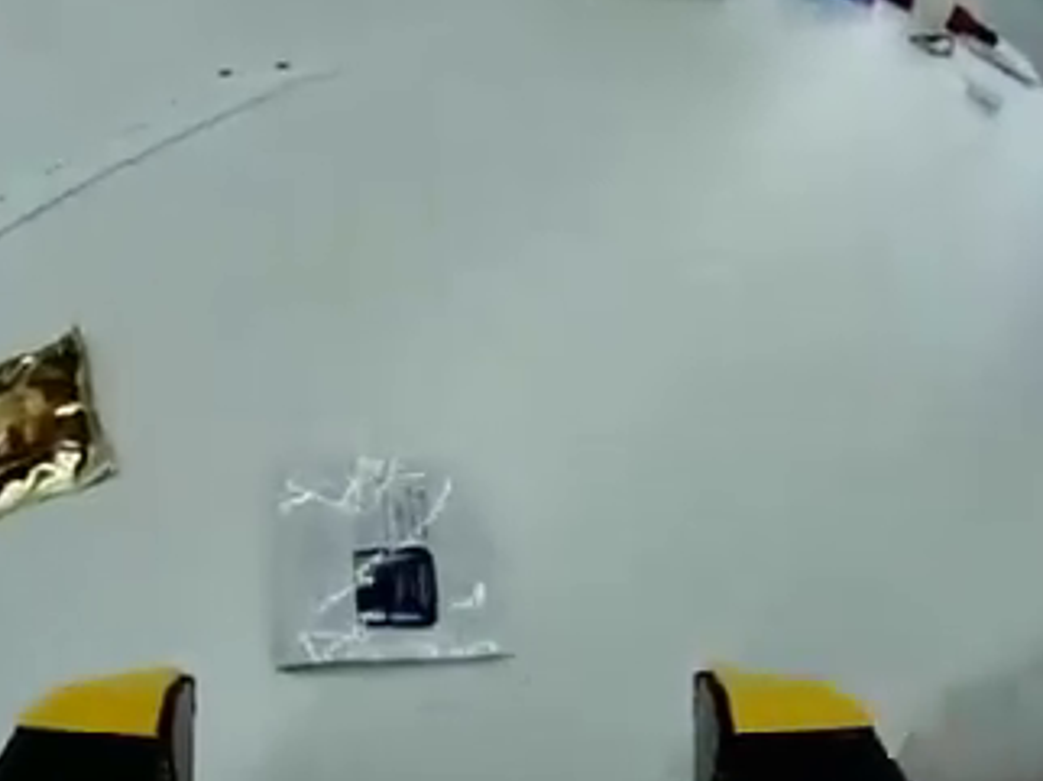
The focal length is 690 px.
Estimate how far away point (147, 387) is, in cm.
21.6
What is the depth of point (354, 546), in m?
0.187
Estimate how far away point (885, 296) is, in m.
0.290
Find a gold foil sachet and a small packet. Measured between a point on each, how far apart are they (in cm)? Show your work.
Gold foil sachet: pixel (14, 432), depth ≈ 19.8 cm
Small packet: pixel (380, 546), depth ≈ 18.8 cm
Gap across the image ≈ 12.8 cm
Depth gap = 19.8 - 18.8 = 1.0 cm
Total distance = √(gap across the image² + depth gap²) = √(12.8² + 1.0²) = 12.8 cm
